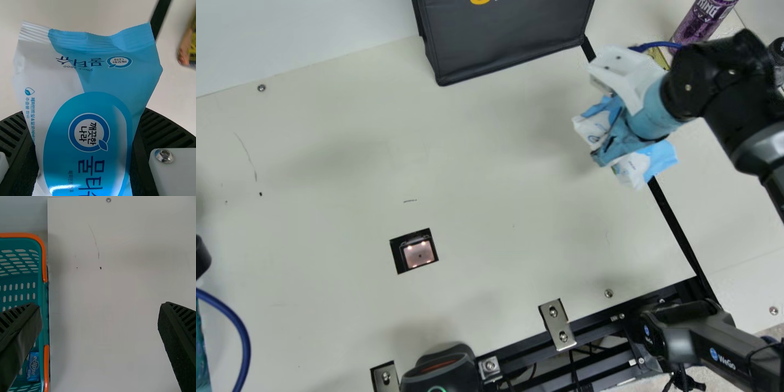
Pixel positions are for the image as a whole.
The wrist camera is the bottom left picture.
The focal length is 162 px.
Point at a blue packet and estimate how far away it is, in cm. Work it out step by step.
Position in the image: (33, 367)
Edges: (33, 351), (33, 381)
Apparent span = 381 - 351 = 30 px
Actual span: about 7.7 cm
Depth = focal length * actual span / apparent span = 162 * 7.7 / 30 = 41.6 cm
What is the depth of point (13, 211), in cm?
47.8
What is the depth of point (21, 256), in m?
0.426
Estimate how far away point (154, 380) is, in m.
0.341
